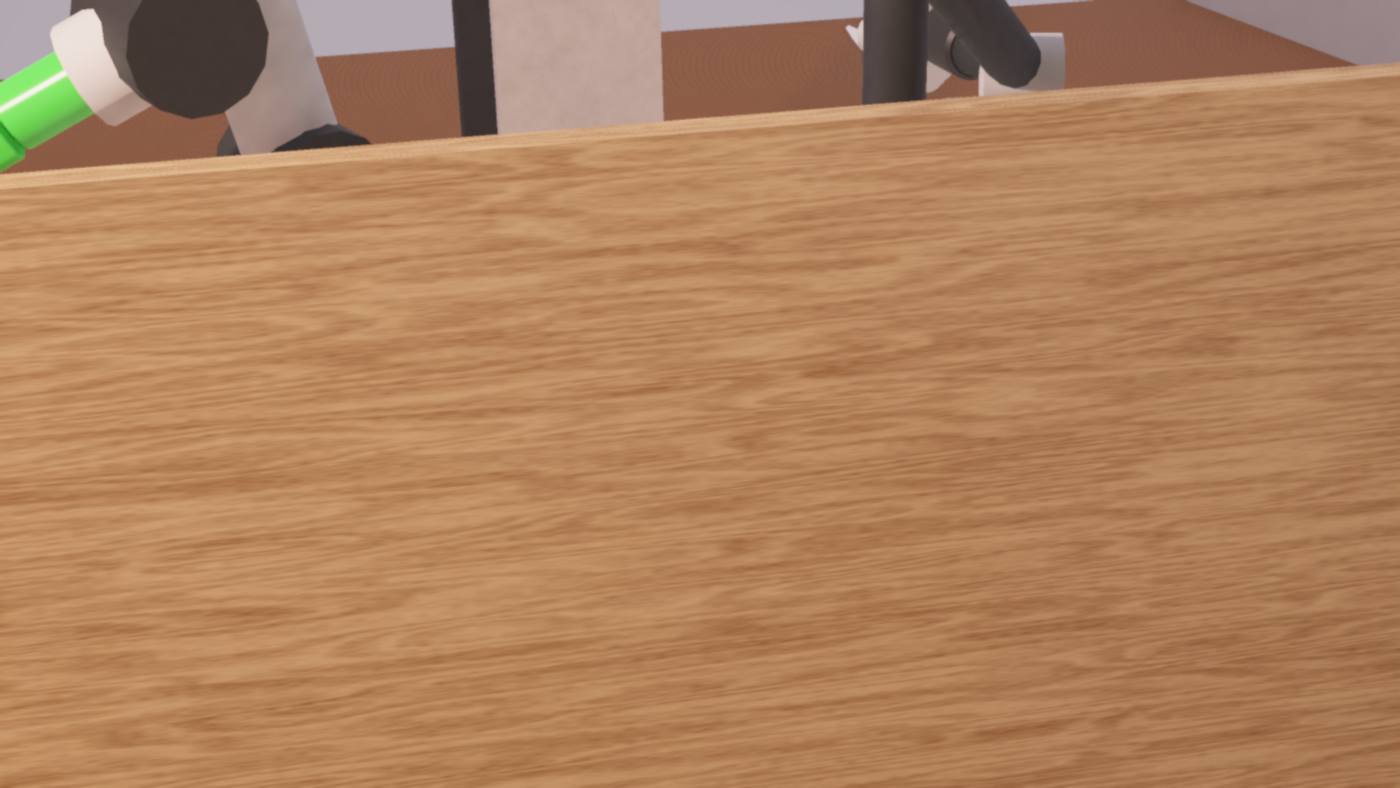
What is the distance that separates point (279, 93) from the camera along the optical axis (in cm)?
158.6

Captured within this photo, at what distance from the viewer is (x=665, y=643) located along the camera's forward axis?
1.005 meters

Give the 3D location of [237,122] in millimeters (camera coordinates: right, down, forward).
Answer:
(-364, -214, 1606)

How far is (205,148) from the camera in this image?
5.142 metres

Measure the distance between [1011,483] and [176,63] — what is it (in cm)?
71.3

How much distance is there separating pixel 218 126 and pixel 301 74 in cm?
386.1

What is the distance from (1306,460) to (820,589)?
0.257 meters

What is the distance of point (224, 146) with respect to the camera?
5.460 ft

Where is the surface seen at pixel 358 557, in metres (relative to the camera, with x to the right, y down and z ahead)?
(-0.160, 0.076, 0.953)

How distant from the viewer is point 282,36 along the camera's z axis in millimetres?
1571

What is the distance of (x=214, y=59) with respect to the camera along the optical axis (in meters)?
1.428

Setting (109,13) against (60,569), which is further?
(109,13)

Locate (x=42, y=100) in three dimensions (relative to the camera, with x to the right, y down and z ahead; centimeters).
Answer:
(-46.5, -20.8, 144.2)

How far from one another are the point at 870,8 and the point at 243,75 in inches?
18.87

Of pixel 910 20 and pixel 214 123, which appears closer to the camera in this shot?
pixel 910 20

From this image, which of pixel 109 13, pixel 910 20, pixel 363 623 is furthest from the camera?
pixel 109 13

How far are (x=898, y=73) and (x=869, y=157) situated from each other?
33.3 cm

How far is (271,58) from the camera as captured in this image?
1.571 m

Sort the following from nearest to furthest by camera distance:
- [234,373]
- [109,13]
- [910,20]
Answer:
[234,373]
[910,20]
[109,13]

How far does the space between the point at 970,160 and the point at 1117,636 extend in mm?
280

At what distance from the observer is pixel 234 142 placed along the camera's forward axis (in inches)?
65.18

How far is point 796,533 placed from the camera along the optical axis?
993 mm

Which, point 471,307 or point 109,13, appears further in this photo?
point 109,13
